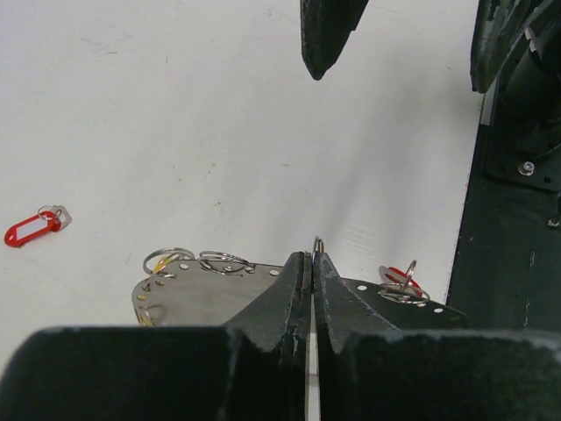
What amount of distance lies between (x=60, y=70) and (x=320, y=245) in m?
0.36

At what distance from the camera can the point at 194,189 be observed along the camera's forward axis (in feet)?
1.19

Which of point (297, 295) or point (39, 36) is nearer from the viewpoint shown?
point (297, 295)

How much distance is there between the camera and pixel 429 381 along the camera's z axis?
30 millimetres

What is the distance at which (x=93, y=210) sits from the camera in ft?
1.20

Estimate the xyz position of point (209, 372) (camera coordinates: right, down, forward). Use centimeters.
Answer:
(-0.6, 1.3, 3.2)

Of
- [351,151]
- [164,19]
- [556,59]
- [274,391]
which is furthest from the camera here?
[164,19]

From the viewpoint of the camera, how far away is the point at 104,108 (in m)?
0.42

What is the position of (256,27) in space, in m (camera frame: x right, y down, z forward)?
(-0.027, -0.213, 0.449)

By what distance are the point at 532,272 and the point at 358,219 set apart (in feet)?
0.49

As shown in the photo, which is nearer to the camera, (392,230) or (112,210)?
(392,230)

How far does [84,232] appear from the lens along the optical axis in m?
0.36

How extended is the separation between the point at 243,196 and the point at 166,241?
77mm

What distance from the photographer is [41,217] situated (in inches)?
14.21

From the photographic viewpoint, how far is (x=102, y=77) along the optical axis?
17.24 inches

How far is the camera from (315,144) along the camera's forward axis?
1.208 ft

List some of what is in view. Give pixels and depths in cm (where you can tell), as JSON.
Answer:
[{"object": "keyring", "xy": [223, 257]}, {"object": "black base plate", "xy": [536, 263], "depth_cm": 29.5}]

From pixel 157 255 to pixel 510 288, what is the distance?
0.30 metres
